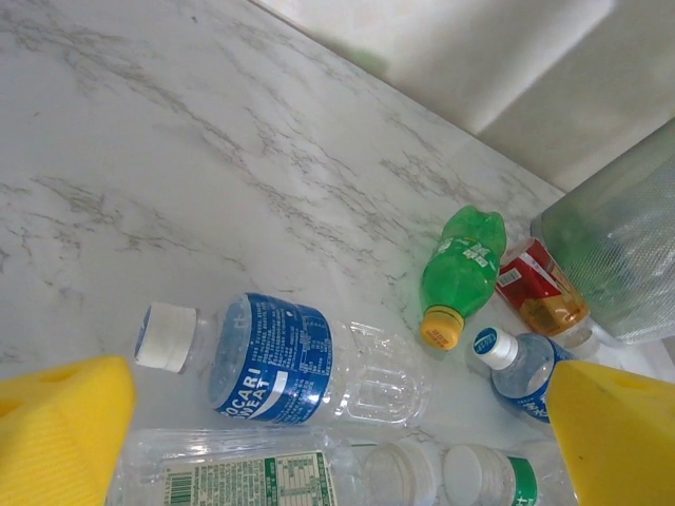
Left or right: which direction should I push the yellow cap at x=441, y=326 to widen its gap from the photo's centre line? Answer: right
Would the green bottle at x=462, y=268 mostly fit inside a crop of the image's left half? Answer: no
Facing the same way as the lens, would the yellow cap at x=441, y=326 be off to your right or left? Answer: right
If the green bottle at x=462, y=268 gets towed away from the middle of the image, which side goes first, right or left? Answer: right
